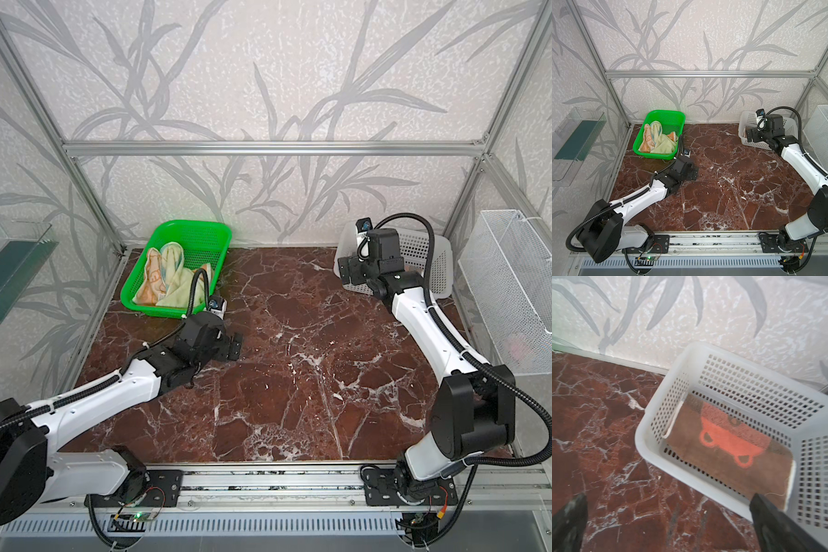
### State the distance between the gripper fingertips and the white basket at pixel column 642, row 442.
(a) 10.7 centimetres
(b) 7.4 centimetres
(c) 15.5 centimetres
c

